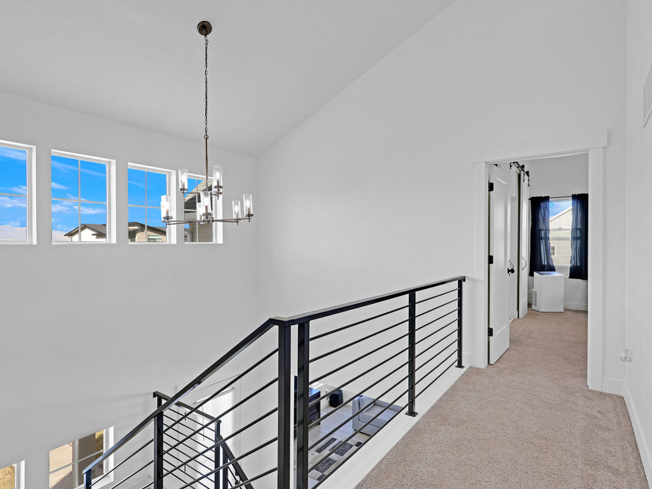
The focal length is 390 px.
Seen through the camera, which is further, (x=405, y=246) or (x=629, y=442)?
(x=405, y=246)

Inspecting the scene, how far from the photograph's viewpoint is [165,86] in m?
3.88

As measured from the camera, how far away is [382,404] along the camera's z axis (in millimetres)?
5849

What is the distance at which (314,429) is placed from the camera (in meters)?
7.43

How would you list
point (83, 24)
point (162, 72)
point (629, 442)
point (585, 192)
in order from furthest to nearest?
point (585, 192), point (162, 72), point (83, 24), point (629, 442)

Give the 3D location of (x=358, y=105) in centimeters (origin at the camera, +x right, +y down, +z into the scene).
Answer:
(38, -166, 473)

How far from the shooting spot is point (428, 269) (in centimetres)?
422

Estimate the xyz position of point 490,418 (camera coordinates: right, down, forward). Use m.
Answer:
(1.11, 1.18, 2.71)

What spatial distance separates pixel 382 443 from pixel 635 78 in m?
2.89

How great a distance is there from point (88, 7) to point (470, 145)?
3451 mm

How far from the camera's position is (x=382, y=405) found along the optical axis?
5860 mm

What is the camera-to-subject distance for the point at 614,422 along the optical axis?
2699 millimetres

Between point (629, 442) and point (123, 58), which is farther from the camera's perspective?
point (123, 58)

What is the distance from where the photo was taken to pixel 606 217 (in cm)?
331

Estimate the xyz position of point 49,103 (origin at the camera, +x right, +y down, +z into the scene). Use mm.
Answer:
(-2666, -1352, 3672)

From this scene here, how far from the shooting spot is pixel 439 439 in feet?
7.90

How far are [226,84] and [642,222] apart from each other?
3.75 m

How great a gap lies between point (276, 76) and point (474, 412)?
12.2ft

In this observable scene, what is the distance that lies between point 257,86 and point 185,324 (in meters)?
3.02

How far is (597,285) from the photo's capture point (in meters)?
3.35

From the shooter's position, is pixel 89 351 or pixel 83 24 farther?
pixel 89 351

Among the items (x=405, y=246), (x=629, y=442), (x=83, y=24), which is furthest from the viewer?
(x=405, y=246)

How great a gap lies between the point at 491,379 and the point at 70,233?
14.2 feet
